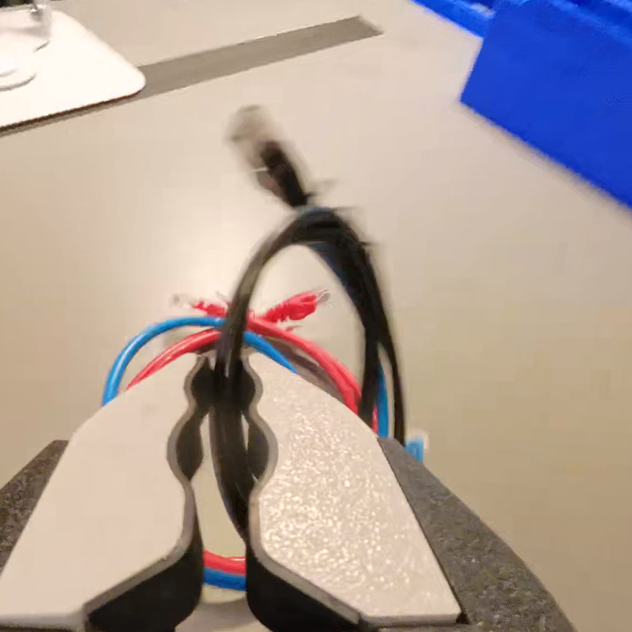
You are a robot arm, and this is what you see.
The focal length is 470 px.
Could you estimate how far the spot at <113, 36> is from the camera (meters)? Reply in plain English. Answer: The camera is separated from the spot at <113, 36> by 0.485 meters.
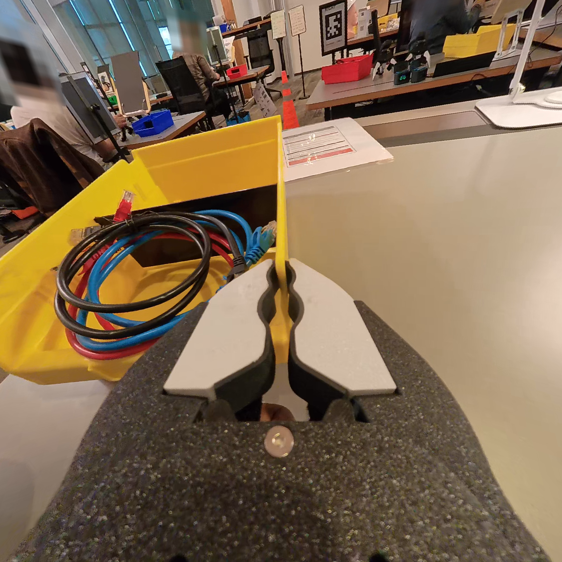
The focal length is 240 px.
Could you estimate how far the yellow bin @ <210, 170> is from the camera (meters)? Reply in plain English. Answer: The camera is separated from the yellow bin @ <210, 170> by 0.347 meters.
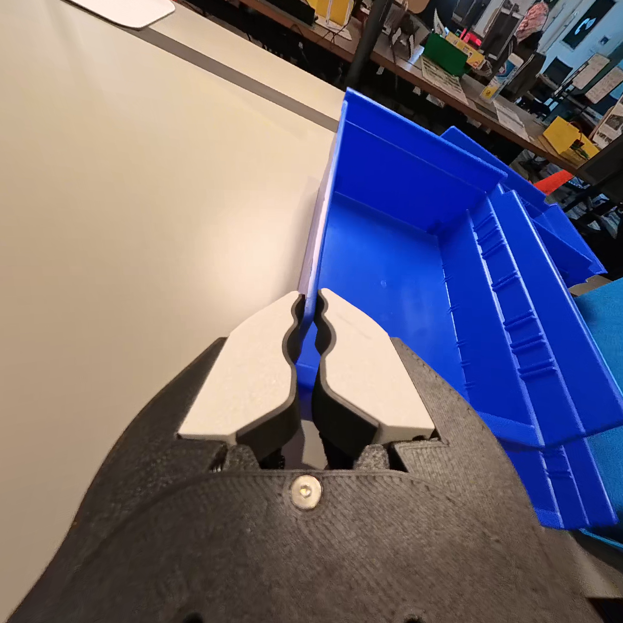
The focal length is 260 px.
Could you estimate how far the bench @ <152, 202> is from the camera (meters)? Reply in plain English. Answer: The camera is separated from the bench @ <152, 202> by 0.239 meters.
